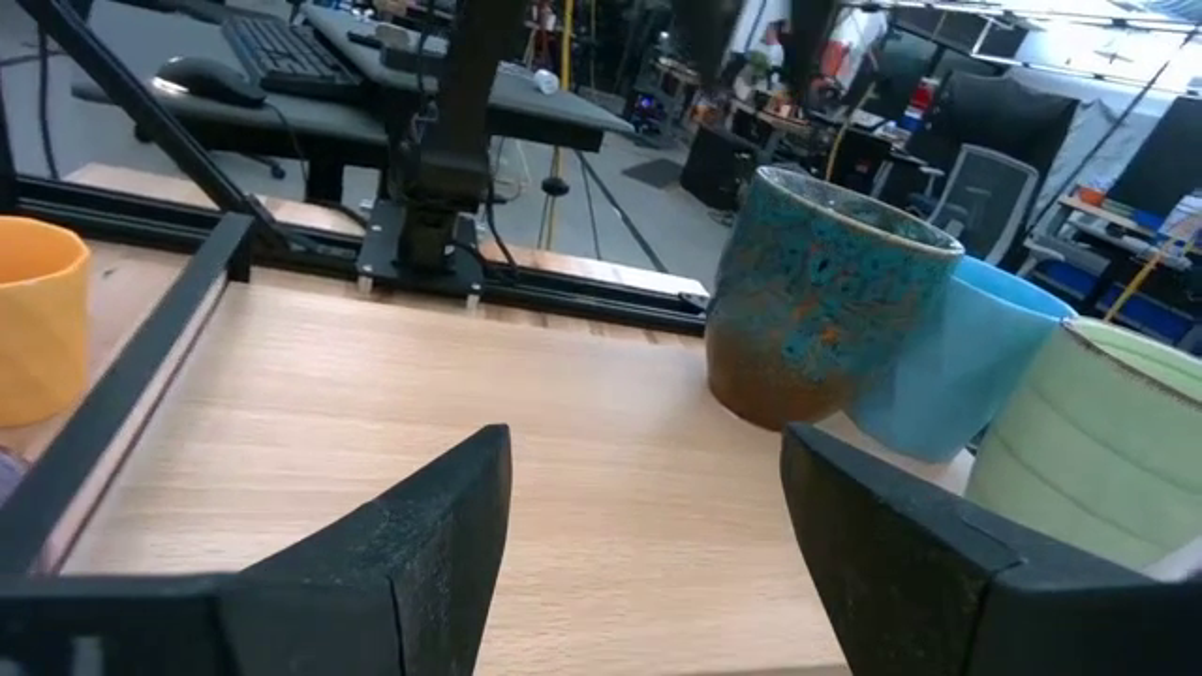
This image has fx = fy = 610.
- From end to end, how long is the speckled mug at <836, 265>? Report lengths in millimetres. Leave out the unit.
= 134
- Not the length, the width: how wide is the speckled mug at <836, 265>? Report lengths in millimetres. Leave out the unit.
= 91
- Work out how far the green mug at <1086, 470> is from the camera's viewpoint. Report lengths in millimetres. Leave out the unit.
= 223
